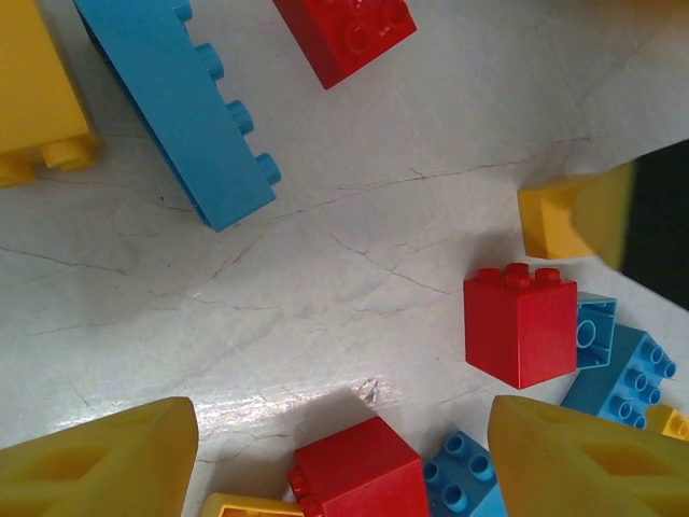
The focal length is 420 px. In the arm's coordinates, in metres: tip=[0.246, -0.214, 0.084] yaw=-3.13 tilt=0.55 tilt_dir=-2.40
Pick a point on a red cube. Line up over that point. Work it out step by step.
Red cube: at (520, 315)
Going straight down, the gripper lands at: (263, 341)
Offset right in the picture ~ 0.089 m
Offset up in the picture ~ 0.008 m
Picture right, in the arm's axes = (cos(yaw), sin(yaw)) = (cos(-3.13), sin(-3.13)) = (-1.000, -0.012)
Picture up, in the arm's axes = (-sin(yaw), cos(yaw)) = (0.012, -1.000)
Move = offset right * picture right + offset up * picture up = 0.089 * (-1.000, -0.012) + 0.008 * (0.012, -1.000) = (-0.089, -0.009) m
Goal = tip + move = (0.246, -0.214) + (-0.089, -0.009) = (0.157, -0.223) m
Length of the move = sqrt((-0.089)**2 + (-0.009)**2) = 0.089 m
Lined up already (within 0.02 m)? 0.089 >= 0.02, so no
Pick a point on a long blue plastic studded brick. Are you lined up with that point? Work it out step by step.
Long blue plastic studded brick: at (168, 75)
Going straight down, the gripper lands at: (263, 341)
Offset right in the picture ~ -0.030 m
Offset up in the picture ~ 0.079 m
Picture right, in the arm's axes = (cos(yaw), sin(yaw)) = (cos(-3.13), sin(-3.13)) = (-1.000, -0.012)
Picture up, in the arm's axes = (-sin(yaw), cos(yaw)) = (0.012, -1.000)
Move = offset right * picture right + offset up * picture up = -0.030 * (-1.000, -0.012) + 0.079 * (0.012, -1.000) = (0.031, -0.079) m
Goal = tip + move = (0.246, -0.214) + (0.031, -0.079) = (0.277, -0.293) m
Length of the move = sqrt(0.031**2 + (-0.079)**2) = 0.085 m
Lined up (within 0.02 m)? 0.085 >= 0.02, so no
